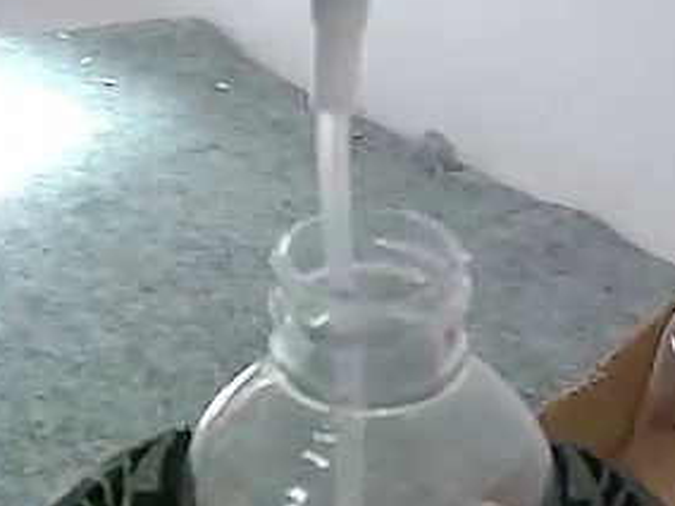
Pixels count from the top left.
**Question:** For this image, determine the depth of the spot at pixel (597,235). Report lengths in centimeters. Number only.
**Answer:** 55.0

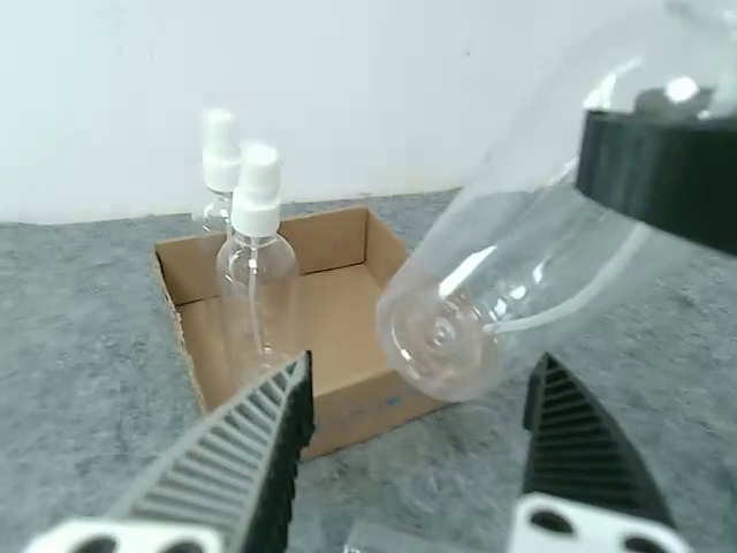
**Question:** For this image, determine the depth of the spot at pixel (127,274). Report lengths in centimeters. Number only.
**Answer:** 39.1

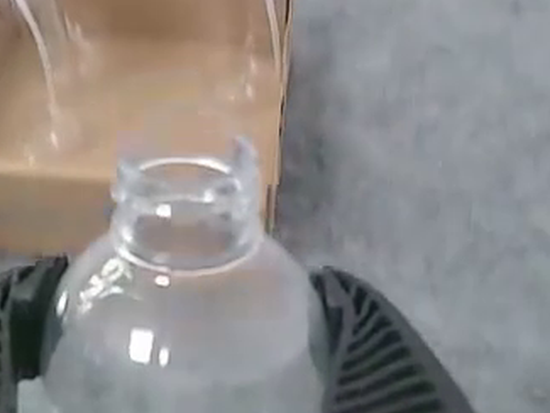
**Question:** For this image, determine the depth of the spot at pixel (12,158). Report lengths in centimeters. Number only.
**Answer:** 35.0

